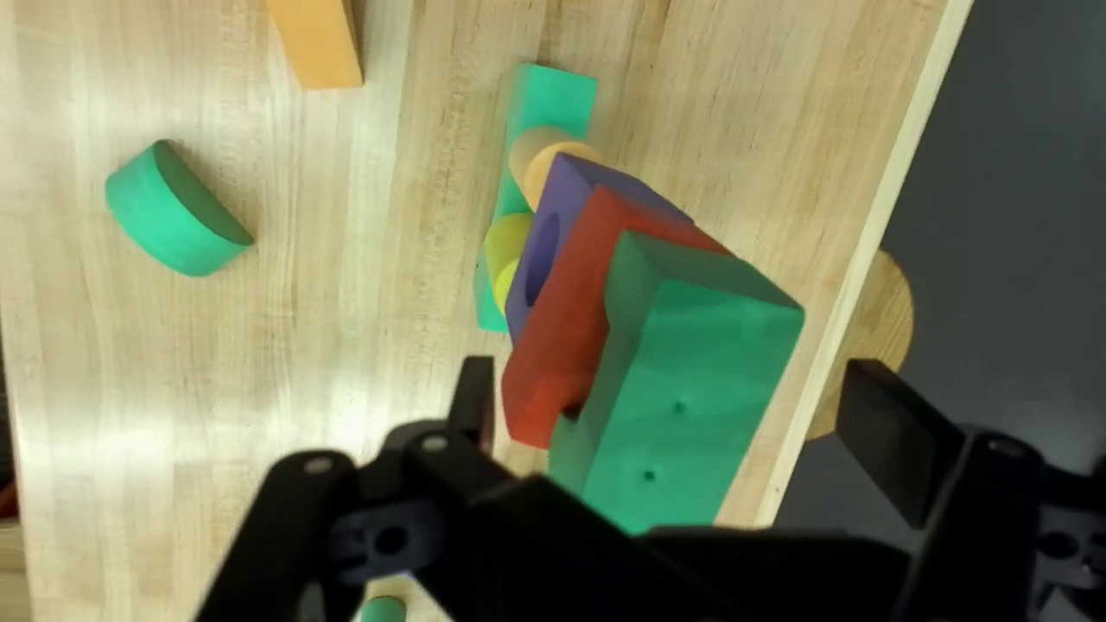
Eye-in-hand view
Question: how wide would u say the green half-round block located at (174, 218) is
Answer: Looks like 5.1 centimeters.

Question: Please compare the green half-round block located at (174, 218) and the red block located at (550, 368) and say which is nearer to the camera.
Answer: The nearer one is the red block.

